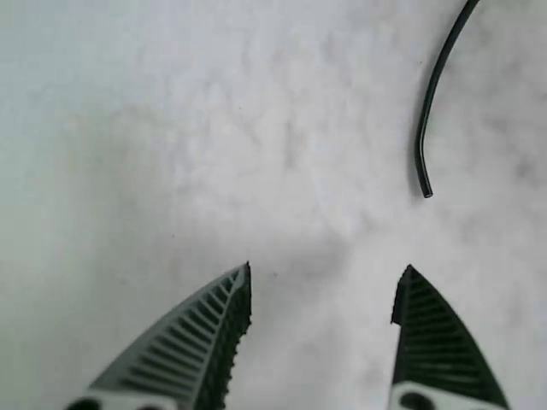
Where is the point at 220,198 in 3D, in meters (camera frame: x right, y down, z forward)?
(-0.018, -0.001, 0.154)

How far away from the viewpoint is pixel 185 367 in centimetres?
8.5

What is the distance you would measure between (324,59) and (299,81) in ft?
0.042

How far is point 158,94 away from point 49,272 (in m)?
0.088

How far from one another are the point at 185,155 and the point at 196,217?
0.026 meters

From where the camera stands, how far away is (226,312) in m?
0.102

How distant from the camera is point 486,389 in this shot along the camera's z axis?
0.077 meters

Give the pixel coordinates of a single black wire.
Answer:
(425, 119)

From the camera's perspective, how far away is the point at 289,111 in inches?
6.03

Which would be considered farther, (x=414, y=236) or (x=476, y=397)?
(x=414, y=236)

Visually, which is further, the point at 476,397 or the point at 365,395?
the point at 365,395

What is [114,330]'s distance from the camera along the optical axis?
0.155 m

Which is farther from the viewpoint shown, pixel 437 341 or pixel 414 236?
pixel 414 236

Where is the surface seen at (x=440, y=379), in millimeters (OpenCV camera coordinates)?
(36, 37, 80)

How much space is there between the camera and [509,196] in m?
0.136

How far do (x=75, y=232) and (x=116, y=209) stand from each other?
2.1 centimetres

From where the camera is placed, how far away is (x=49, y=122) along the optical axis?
173mm

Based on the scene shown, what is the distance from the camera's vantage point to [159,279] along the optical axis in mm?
154
